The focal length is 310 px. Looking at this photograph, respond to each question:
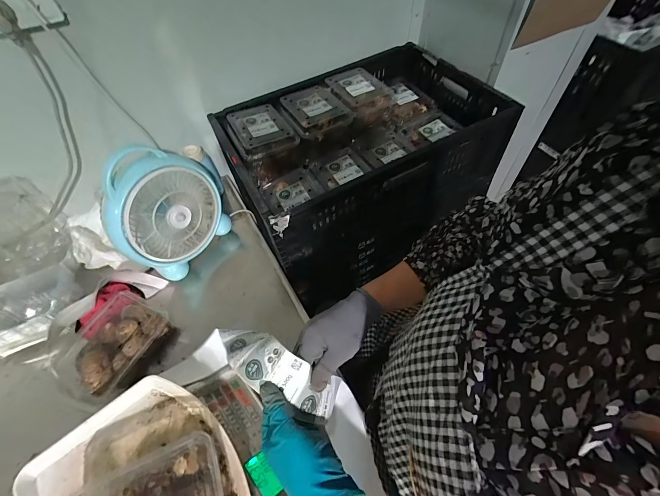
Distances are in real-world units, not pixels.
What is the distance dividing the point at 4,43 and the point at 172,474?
658 millimetres

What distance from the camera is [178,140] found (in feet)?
2.420

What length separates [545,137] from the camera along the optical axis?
0.955 metres

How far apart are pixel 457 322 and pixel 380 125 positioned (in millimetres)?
642

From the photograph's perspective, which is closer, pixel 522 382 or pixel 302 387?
pixel 522 382

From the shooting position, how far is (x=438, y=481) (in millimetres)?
224

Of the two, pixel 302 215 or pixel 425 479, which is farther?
pixel 302 215

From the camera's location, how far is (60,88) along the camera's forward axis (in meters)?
0.561

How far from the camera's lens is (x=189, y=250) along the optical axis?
27.19 inches

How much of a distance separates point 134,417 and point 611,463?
51.6cm

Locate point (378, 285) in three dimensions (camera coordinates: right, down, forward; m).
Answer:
(0.067, 0.052, 0.437)

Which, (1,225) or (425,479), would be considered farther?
(1,225)

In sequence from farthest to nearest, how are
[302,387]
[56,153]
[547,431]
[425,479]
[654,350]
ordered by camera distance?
1. [56,153]
2. [302,387]
3. [425,479]
4. [547,431]
5. [654,350]

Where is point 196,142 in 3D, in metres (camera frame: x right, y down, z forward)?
(-0.323, -0.256, 0.763)

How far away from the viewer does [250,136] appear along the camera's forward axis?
0.666 m

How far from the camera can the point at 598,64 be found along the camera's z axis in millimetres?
784

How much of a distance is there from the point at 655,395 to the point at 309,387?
0.306 metres

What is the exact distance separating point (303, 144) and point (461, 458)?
63.9 cm

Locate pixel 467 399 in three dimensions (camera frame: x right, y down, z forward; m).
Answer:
(0.093, 0.103, 0.214)

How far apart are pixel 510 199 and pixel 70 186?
2.792 ft

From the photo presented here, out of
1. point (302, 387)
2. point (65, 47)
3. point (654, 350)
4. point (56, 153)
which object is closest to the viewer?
point (654, 350)

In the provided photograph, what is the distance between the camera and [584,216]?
19.9 centimetres

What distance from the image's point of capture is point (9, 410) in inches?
22.08
